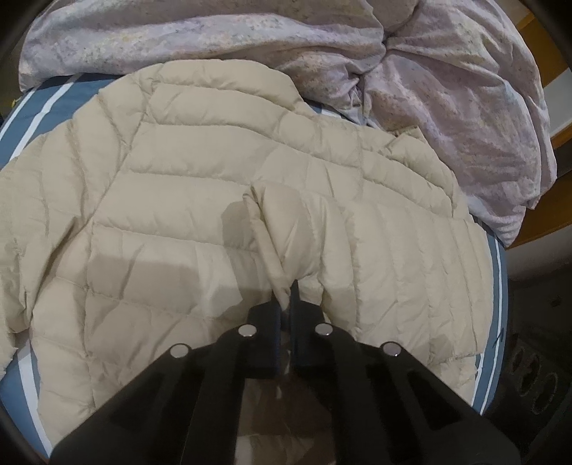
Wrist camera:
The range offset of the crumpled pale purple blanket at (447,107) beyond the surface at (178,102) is 5.1 cm.
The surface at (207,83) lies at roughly 14.8 cm from the camera.
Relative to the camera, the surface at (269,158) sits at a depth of 15.8 cm.
